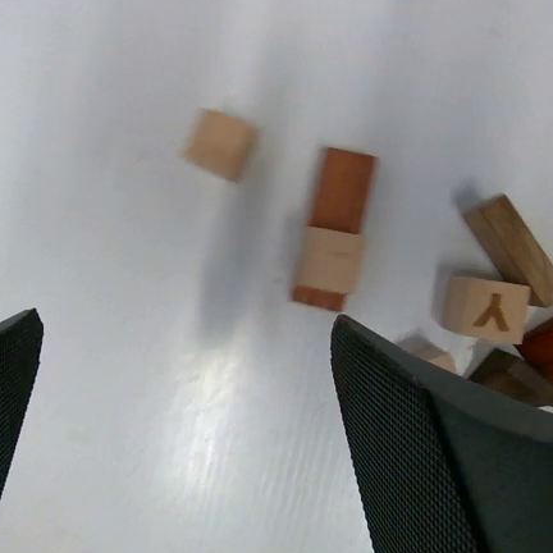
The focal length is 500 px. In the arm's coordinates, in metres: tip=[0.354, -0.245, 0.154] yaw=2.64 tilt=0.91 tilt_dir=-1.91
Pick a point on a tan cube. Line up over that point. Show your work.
Tan cube: at (484, 310)
Spot straight below the gripper: (245, 296)
Error right in the picture: about 0.125 m
Error up in the picture: about -0.003 m
Picture right, in the arm's axes = (cos(yaw), sin(yaw)) = (cos(2.64), sin(2.64)) = (-0.877, 0.481)
Picture up, in the arm's axes = (-sin(yaw), cos(yaw)) = (-0.481, -0.877)
Move = error right * picture right + error up * picture up = 0.125 * (-0.877, 0.481) + (-0.003) * (-0.481, -0.877) = (-0.108, 0.063) m
New position = tip + move = (0.354, -0.245) + (-0.108, 0.063) = (0.246, -0.182) m
Length of the move = sqrt((-0.108)^2 + 0.063^2) = 0.125 m
Lined up already (within 0.02 m)? 0.125 >= 0.02, so no
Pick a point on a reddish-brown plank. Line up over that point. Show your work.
Reddish-brown plank: at (346, 176)
Spot straight below the gripper: (245, 296)
Error right in the picture: about 0.057 m
Error up in the picture: about 0.068 m
Picture right, in the arm's axes = (cos(yaw), sin(yaw)) = (cos(2.64), sin(2.64)) = (-0.877, 0.481)
Picture up, in the arm's axes = (-sin(yaw), cos(yaw)) = (-0.481, -0.877)
Move = error right * picture right + error up * picture up = 0.057 * (-0.877, 0.481) + 0.068 * (-0.481, -0.877) = (-0.083, -0.032) m
New position = tip + move = (0.354, -0.245) + (-0.083, -0.032) = (0.271, -0.277) m
Length of the move = sqrt((-0.083)^2 + (-0.032)^2) = 0.089 m
Lined up already (within 0.02 m)? 0.089 >= 0.02, so no
